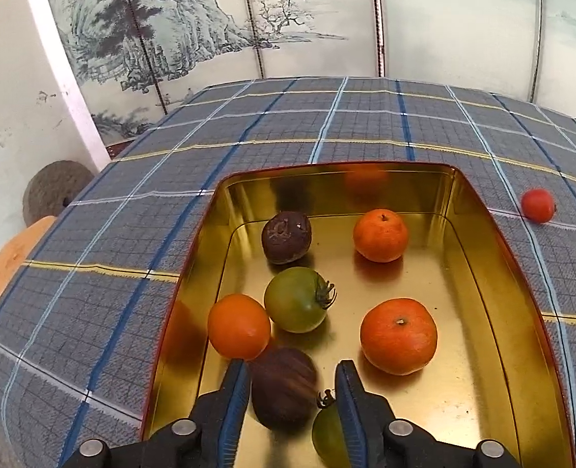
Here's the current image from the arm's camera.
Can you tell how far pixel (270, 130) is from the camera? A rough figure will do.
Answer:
Its depth is about 16 inches.
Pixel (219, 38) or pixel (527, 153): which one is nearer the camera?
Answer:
Pixel (527, 153) is nearer the lens.
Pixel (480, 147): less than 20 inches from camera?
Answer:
Yes.
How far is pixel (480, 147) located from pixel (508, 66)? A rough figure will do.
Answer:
I'd say 27 inches.
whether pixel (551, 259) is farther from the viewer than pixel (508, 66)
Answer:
No.
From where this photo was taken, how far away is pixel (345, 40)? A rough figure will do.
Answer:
That's 34 inches.
